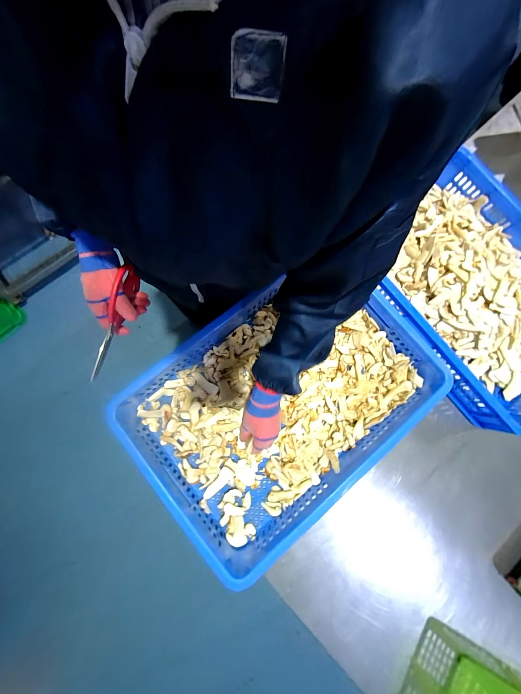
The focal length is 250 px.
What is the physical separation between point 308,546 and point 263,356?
0.441m

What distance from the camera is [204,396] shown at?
0.555 m

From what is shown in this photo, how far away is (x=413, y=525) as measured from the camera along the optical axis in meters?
0.566

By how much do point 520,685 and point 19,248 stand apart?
244.7cm

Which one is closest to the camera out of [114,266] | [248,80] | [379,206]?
[248,80]

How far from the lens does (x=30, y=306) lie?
1.421m

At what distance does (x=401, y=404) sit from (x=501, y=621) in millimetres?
492

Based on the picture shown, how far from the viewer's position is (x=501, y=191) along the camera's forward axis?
641 mm

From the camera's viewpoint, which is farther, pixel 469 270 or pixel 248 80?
pixel 469 270

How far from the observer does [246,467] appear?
535 millimetres

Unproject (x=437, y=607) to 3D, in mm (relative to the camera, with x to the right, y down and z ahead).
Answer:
(378, 556, 533)

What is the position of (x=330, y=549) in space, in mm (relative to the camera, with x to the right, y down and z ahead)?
(152, 442, 545)

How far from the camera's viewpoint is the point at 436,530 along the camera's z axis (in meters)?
0.563

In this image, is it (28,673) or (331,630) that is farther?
(28,673)

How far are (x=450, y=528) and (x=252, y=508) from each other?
44.6cm

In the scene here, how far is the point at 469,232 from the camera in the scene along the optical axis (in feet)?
2.090

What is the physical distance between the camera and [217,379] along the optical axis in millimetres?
563

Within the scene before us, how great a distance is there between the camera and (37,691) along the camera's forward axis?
1.388 m

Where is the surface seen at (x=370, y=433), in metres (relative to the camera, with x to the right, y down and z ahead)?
(0.245, 0.192, 0.555)

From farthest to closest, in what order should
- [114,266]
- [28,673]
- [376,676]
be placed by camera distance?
[28,673] > [376,676] > [114,266]

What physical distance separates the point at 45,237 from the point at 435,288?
73.38 inches

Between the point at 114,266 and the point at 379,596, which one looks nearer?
the point at 114,266

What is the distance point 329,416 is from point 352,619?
42.5 cm
